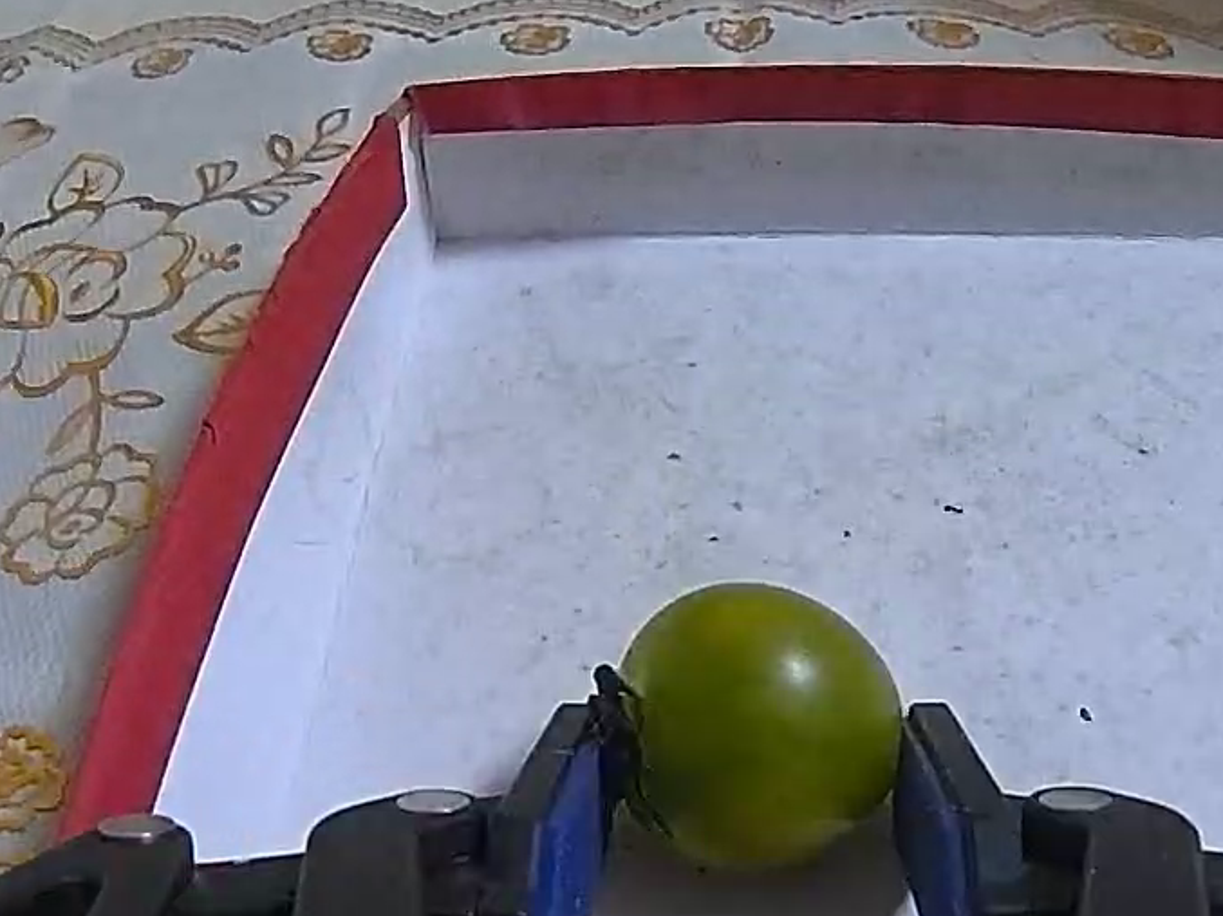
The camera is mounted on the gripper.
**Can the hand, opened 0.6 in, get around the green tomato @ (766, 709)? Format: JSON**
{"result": false}

